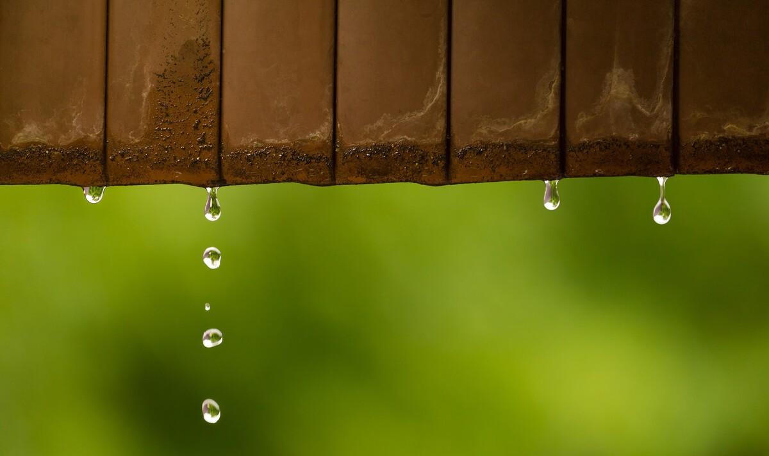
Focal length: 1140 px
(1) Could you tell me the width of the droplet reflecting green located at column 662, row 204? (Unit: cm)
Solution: 0.4 cm, roughly.
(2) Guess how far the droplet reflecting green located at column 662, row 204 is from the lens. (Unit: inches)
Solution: Estimated at 11.5 in.
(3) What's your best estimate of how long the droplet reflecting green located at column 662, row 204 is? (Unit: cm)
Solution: It's 1.2 cm long.
